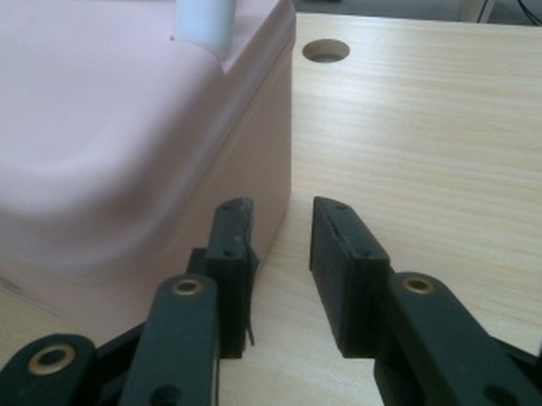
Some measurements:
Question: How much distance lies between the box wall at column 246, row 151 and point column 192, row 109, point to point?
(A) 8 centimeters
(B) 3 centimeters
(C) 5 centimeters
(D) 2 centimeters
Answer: (C) 5 centimeters

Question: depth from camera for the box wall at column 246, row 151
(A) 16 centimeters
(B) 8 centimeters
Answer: (A) 16 centimeters

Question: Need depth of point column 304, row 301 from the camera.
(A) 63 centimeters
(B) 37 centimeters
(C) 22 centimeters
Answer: (C) 22 centimeters

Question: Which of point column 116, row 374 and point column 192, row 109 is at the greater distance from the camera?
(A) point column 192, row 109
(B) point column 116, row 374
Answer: (A) point column 192, row 109

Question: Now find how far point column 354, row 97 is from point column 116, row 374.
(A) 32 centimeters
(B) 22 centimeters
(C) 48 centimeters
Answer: (A) 32 centimeters

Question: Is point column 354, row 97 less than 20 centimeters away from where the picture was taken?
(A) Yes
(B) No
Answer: (B) No

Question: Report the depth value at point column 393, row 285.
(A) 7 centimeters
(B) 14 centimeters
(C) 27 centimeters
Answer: (A) 7 centimeters

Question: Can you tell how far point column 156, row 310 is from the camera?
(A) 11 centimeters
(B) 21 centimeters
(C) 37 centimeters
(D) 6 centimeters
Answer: (D) 6 centimeters

